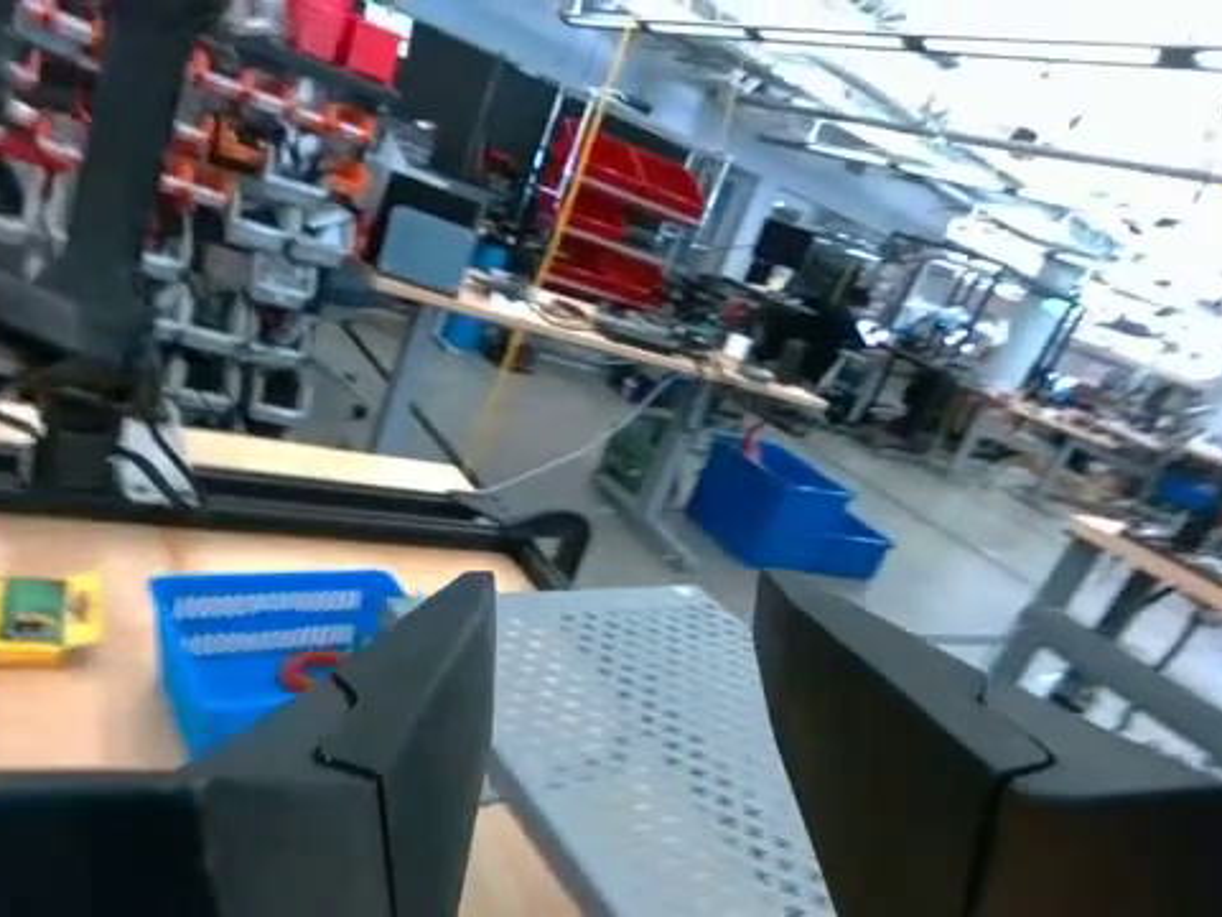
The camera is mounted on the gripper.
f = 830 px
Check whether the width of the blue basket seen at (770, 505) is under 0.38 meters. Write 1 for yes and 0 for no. 0
